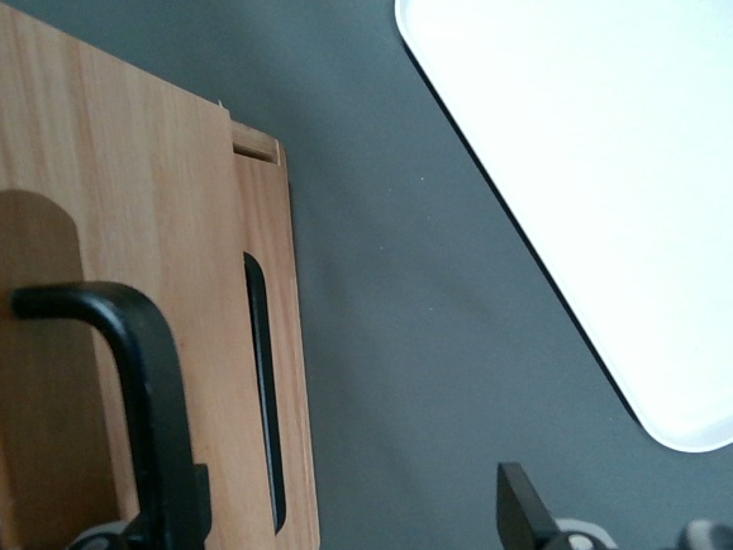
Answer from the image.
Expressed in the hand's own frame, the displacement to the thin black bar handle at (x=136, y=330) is 4 cm to the left, 5 cm up and 4 cm back.
